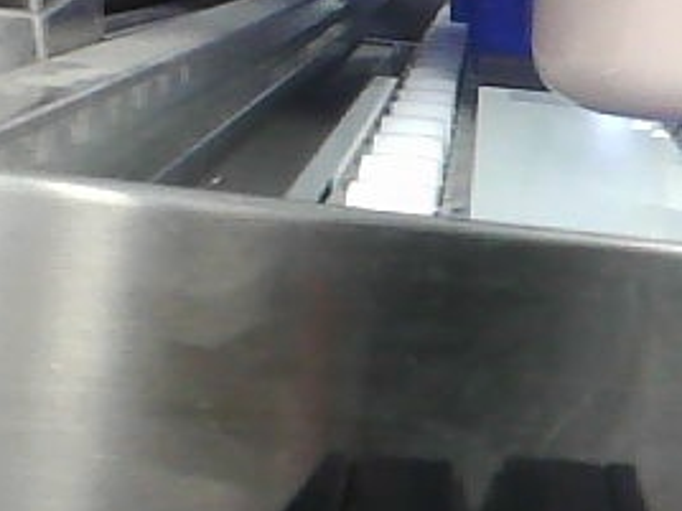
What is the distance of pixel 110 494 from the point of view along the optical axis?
20.3 centimetres

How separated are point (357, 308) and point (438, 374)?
0.016 m

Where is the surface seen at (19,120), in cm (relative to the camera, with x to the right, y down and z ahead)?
(-5.7, -2.4, 23.3)

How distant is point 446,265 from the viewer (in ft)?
0.631

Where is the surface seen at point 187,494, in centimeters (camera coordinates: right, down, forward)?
(-2.4, 3.8, 20.1)

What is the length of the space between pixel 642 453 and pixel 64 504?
0.092m

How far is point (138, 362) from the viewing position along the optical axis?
0.652 ft

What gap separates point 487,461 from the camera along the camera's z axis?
19.7 cm

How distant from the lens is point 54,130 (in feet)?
0.812

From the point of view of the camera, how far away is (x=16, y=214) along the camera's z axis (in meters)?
0.194

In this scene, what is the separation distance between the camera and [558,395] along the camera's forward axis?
195 mm

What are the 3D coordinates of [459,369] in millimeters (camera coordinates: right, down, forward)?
(18, 18, 195)

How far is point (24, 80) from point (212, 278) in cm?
9.9

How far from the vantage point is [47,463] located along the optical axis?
202mm

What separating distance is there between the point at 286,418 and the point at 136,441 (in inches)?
0.94

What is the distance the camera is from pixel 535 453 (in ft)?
0.643
